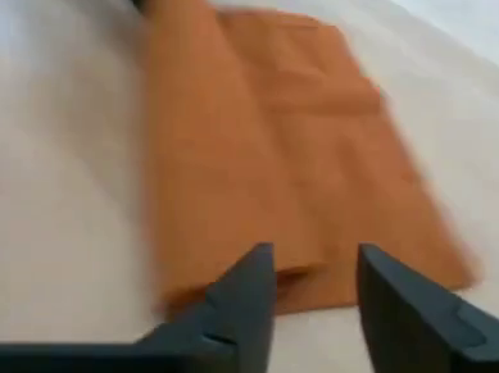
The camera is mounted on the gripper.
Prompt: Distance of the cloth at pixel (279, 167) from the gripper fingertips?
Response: Around 103 mm to the cloth.

